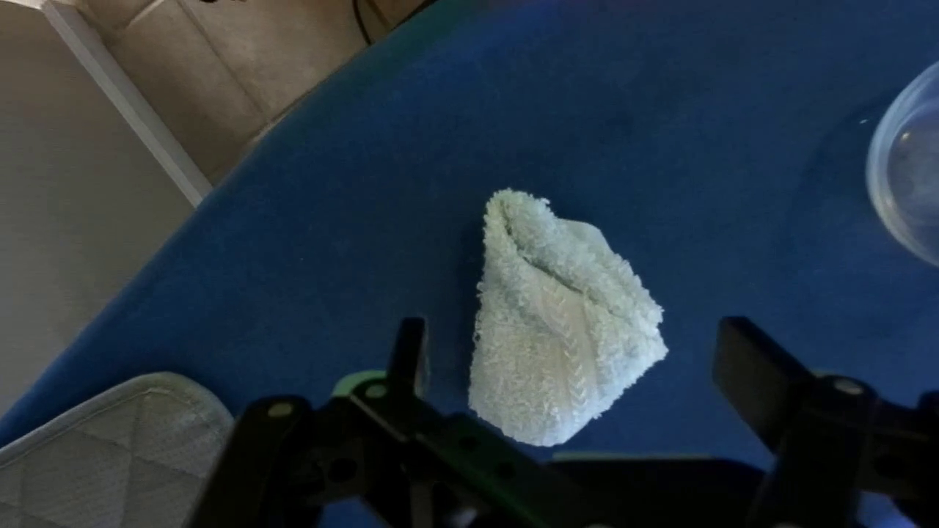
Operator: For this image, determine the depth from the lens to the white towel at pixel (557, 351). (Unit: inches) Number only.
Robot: 8.5
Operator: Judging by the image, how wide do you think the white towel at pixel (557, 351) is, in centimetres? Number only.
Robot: 7.7
